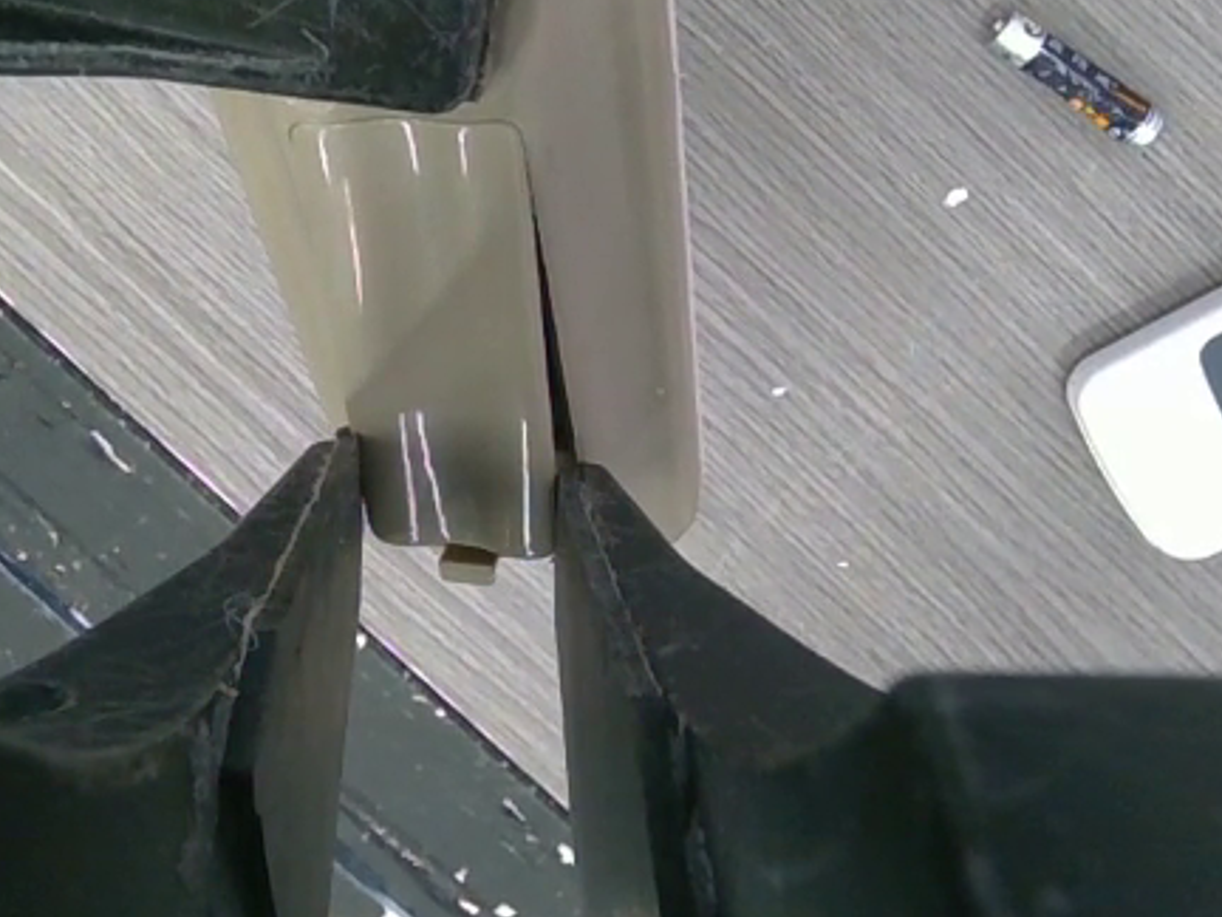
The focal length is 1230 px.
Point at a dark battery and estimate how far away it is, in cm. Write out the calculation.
Pixel: (1121, 111)
Edge pixels: (993, 25), (1157, 136)
Size in the image = √((1157 - 993)² + (136 - 25)²) = 198 px
True size ≈ 4.4 cm
Distance = focal length · true size / size in the image = 1230 · 4.4 / 198 = 27.3 cm
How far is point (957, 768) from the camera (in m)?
0.036
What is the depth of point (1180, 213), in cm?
28.0
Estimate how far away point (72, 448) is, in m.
0.341
